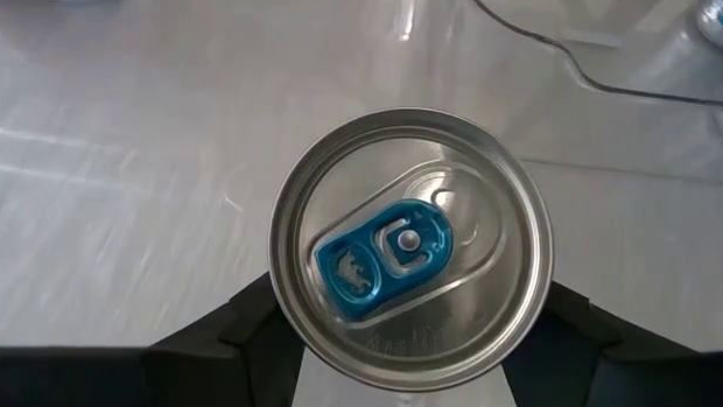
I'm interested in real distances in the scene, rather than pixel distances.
Input: Say how far pixel (492, 220) is from pixel (446, 72).
Output: The straight-line distance between pixel (492, 220) and pixel (446, 72) is 19.2 cm.
Input: what depth is pixel (446, 72) at
Output: In camera coordinates, pixel (446, 72) has a depth of 24.5 cm.
Input: What's the as-the-crow-flies distance from pixel (246, 48) to pixel (619, 117)?
Output: The real-world distance between pixel (246, 48) and pixel (619, 117) is approximately 24.5 cm.
Input: So is pixel (19, 248) further from the camera than 8.3 cm, would you say? (Y/N)
Output: Y
